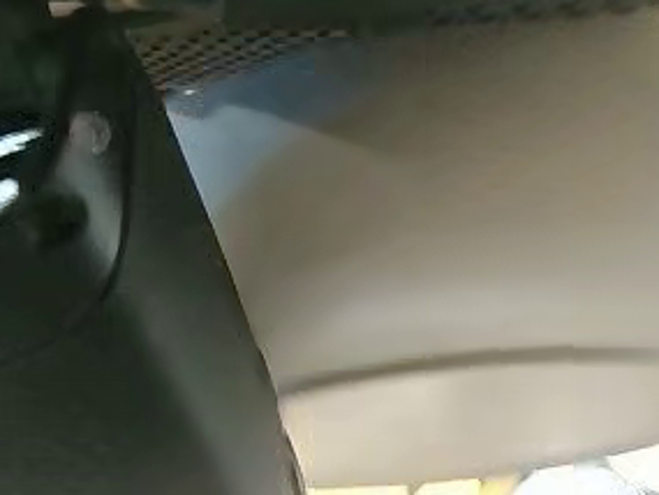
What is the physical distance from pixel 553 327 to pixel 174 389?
75mm

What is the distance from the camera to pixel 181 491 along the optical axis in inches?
2.71

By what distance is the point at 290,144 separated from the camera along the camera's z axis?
0.089m

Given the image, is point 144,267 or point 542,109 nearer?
point 144,267

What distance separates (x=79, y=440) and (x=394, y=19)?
0.168 feet

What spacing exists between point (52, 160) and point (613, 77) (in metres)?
0.078

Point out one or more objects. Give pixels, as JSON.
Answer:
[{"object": "plate", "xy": [579, 241]}]

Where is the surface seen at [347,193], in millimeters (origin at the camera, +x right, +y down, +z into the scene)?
(2, -7, 95)

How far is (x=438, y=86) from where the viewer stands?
93mm

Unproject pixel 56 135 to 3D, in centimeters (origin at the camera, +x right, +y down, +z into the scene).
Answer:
(-2.1, -0.8, 5.5)

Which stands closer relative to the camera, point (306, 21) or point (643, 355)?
point (306, 21)

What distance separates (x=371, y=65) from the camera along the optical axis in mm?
90

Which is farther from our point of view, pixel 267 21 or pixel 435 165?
pixel 435 165

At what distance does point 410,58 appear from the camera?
91mm

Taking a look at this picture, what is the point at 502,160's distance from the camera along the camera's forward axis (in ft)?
0.336

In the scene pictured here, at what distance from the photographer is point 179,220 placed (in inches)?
2.50

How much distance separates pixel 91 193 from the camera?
0.182 feet

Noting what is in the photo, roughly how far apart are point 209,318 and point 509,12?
4.4 centimetres
